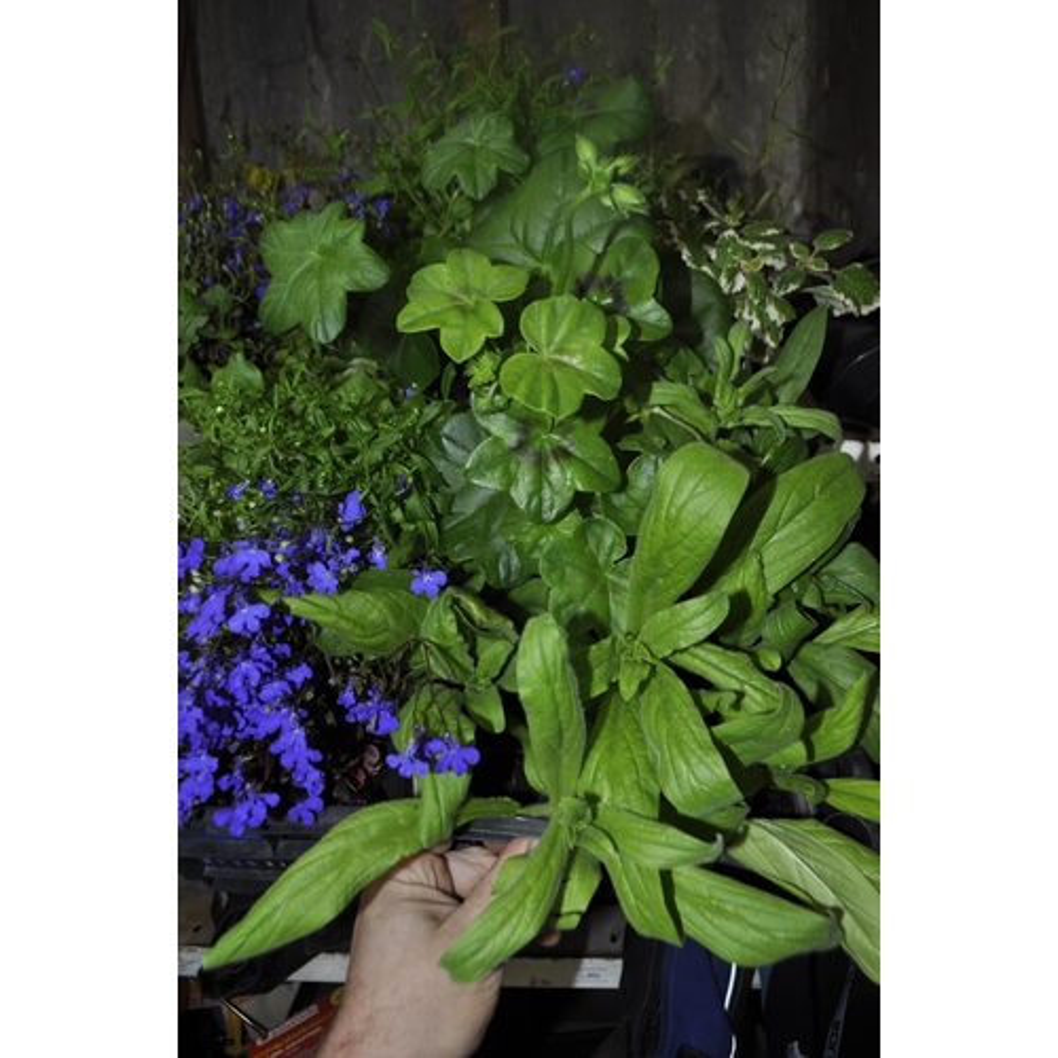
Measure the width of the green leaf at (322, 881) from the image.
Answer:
~34 millimeters.
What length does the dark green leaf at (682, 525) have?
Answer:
~97 millimeters.
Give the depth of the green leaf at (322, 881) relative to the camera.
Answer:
~861 millimeters.
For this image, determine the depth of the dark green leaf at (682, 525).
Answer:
~853 millimeters.
